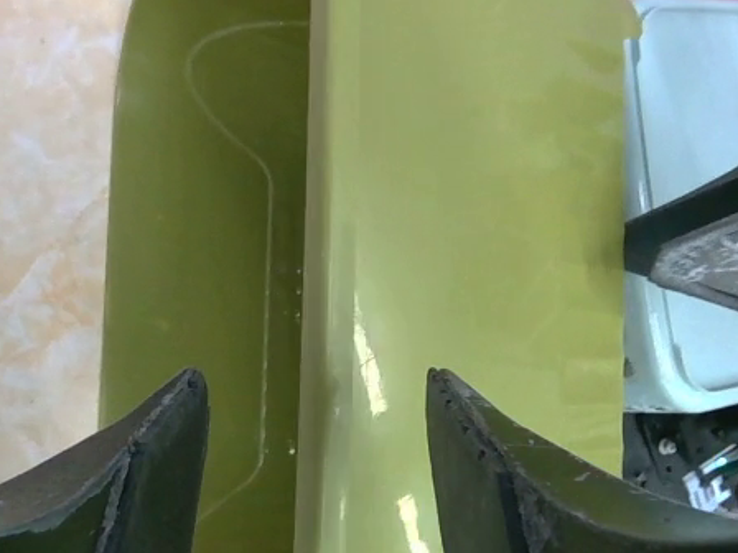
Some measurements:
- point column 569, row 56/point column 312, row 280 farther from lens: point column 569, row 56
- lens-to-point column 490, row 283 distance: 200 mm
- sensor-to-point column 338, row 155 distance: 160 mm
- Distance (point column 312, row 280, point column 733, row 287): 146 mm
